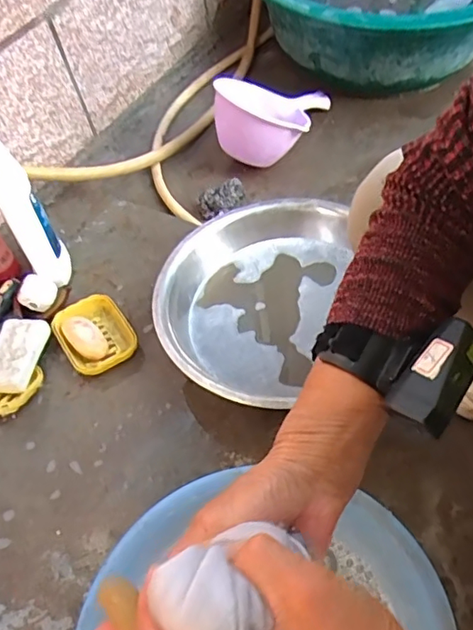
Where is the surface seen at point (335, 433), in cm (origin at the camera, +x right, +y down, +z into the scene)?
(5.9, 7.0, 30.2)

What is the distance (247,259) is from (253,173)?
0.306m

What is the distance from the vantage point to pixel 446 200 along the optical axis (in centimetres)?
31.0

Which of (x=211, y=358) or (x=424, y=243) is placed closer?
(x=424, y=243)

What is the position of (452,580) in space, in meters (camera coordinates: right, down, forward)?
(0.225, 0.277, 0.509)

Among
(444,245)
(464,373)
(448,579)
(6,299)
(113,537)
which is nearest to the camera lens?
(464,373)

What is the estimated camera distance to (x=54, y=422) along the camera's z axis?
68.9 centimetres

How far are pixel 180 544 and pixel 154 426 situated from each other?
404 mm

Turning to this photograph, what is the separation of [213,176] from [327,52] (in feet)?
1.083

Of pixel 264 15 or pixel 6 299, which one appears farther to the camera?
pixel 264 15

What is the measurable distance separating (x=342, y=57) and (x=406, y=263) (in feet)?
2.918

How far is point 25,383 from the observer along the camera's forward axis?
0.686 m

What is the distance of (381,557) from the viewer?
0.465 m

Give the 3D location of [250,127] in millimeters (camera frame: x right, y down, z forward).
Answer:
(27, -311, 931)

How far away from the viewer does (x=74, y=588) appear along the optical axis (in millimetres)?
556

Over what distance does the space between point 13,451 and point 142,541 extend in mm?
269

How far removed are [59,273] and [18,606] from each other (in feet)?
1.493

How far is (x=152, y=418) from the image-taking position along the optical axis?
2.226ft

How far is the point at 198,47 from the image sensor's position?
1194 mm

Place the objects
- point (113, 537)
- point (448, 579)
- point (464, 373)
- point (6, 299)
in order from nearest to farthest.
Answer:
point (464, 373)
point (448, 579)
point (113, 537)
point (6, 299)

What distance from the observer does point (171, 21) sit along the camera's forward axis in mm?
1103

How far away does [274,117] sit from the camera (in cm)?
98.4

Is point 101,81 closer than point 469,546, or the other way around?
point 469,546
